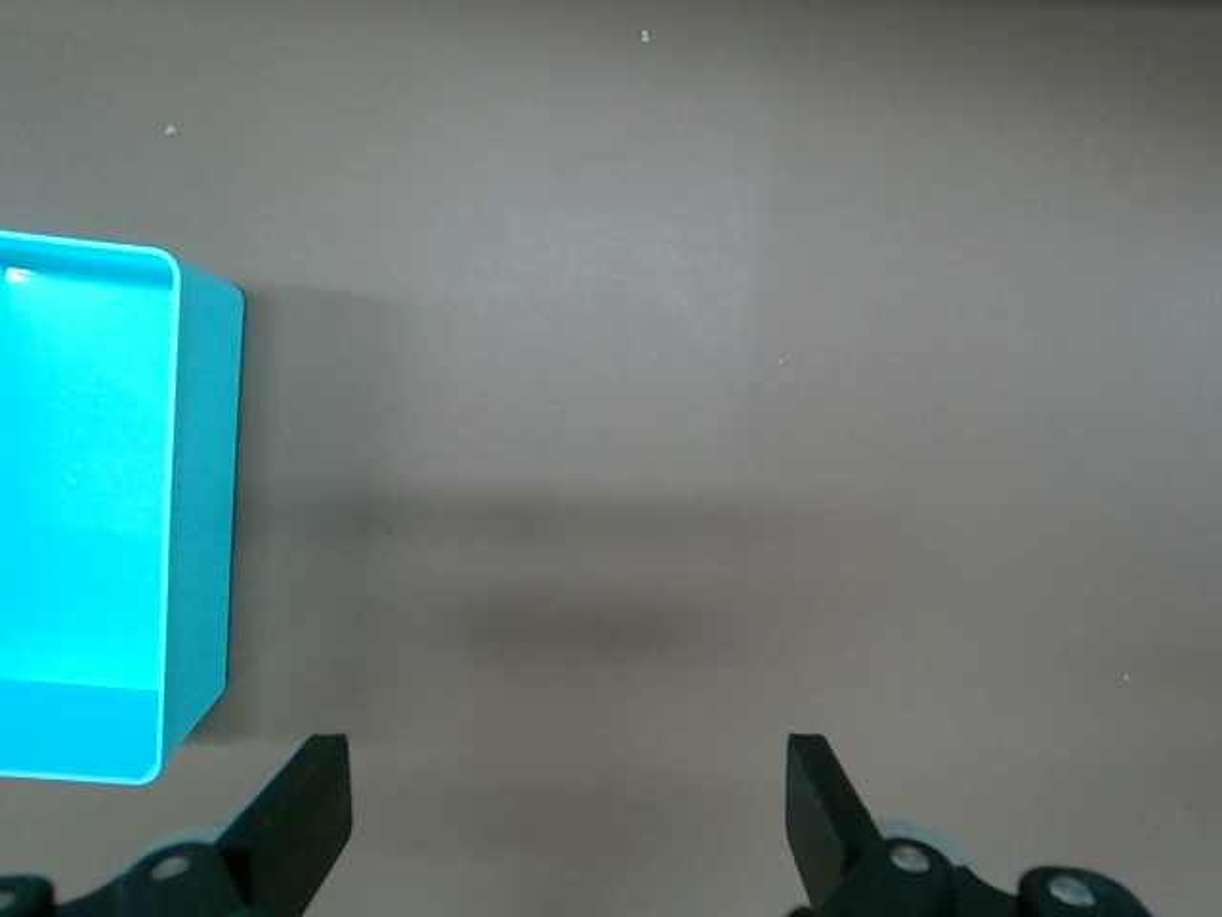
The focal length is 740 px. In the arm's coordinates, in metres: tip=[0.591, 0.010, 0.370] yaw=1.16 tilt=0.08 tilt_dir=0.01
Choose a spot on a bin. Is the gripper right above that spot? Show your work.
Bin: pixel (201, 516)
Where the gripper would land: (585, 472)
Offset right in the image ≈ -0.243 m
Offset up in the image ≈ -0.012 m
Image right, in the arm's axes = (cos(yaw), sin(yaw)) = (cos(1.16), sin(1.16)) = (0.399, 0.917)
Image up, in the arm's axes = (-sin(yaw), cos(yaw)) = (-0.917, 0.399)
Move = offset right × image right + offset up × image up = -0.243 × (0.399, 0.917) + (-0.012) × (-0.917, 0.399) = (-0.086, -0.228) m
New position = tip + move = (0.591, 0.010) + (-0.086, -0.228) = (0.505, -0.218) m
Distance to move = √((-0.086)² + (-0.228)²) = 0.244 m
Lined up (within 0.02 m)? 0.244 ≥ 0.02, so no
